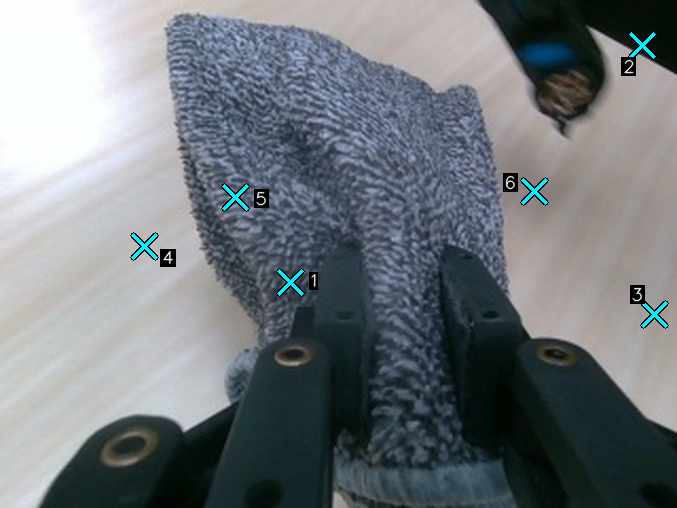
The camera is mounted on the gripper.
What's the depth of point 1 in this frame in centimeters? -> Roughly 10 centimetres.
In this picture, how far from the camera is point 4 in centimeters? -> Roughly 20 centimetres.
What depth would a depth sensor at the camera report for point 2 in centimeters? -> Roughly 39 centimetres.
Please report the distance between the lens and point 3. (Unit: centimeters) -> Roughly 23 centimetres.
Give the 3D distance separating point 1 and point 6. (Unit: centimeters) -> Roughly 21 centimetres.
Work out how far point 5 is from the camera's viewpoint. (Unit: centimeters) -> Roughly 10 centimetres.
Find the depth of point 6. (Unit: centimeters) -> Roughly 26 centimetres.
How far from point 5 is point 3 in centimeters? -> Roughly 23 centimetres.
